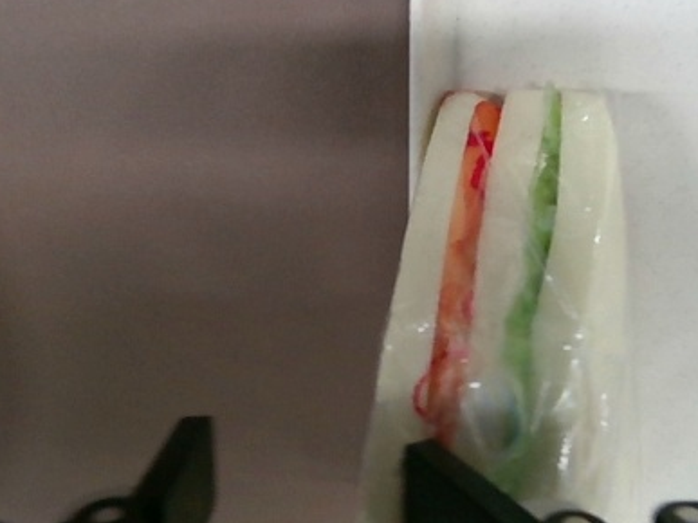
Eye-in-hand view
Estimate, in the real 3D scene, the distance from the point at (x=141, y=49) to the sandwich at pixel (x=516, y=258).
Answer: About 14.3 centimeters apart.
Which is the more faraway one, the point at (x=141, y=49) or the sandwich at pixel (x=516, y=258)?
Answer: The point at (x=141, y=49) is deeper.
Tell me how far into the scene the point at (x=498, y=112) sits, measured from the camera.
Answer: The camera is 17.7 centimeters from the point at (x=498, y=112).
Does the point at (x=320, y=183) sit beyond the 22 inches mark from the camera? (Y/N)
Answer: N
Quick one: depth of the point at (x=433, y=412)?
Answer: Looks like 14.8 centimeters.
